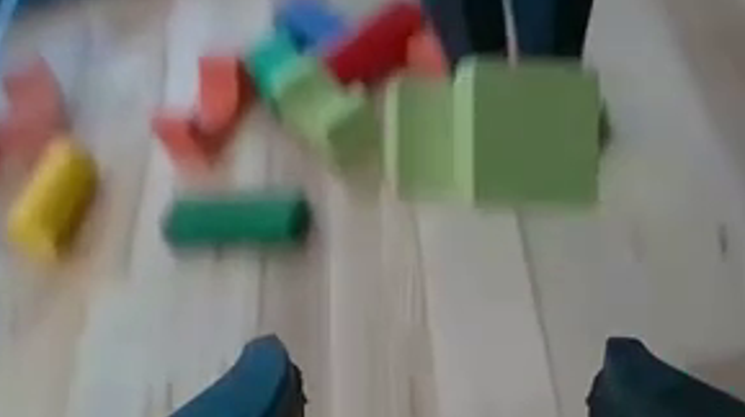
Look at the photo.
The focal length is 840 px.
What would the yellow cylinder near (52,204) measure tip to tip? Reply in plain English.
Answer: I'd put the yellow cylinder near (52,204) at 6.7 centimeters.
will need to grip the yellow cylinder near (52,204), how wide is it
Reply in plain English.
Answer: Something like 3.4 centimeters.
Depth estimate for the yellow cylinder near (52,204), please. Reply in plain English.
Answer: 45.7 centimeters or so.
